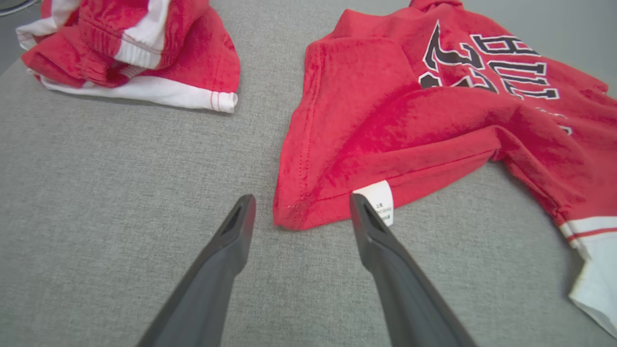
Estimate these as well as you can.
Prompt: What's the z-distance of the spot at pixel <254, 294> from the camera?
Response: Approx. 13.2 centimetres.

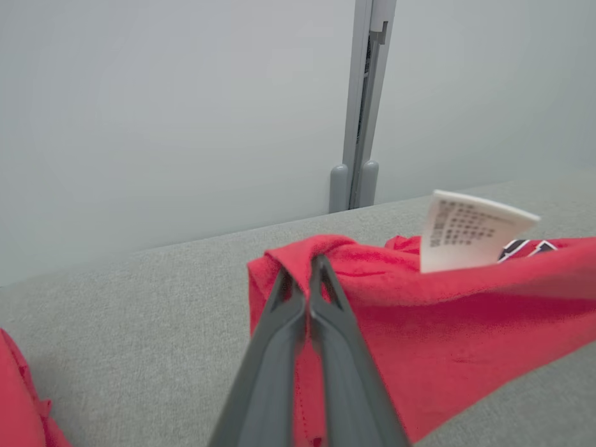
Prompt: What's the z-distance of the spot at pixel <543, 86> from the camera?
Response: Approx. 66.5 centimetres.

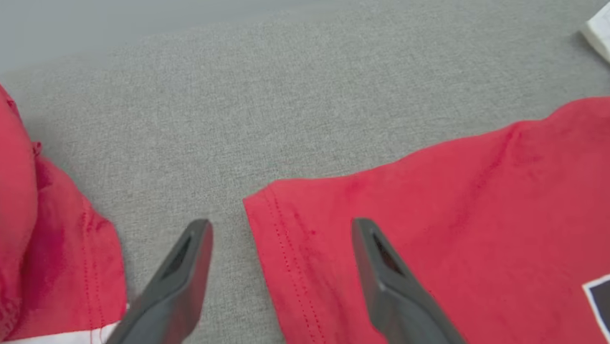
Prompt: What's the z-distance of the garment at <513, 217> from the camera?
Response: Approx. 18.6 centimetres.

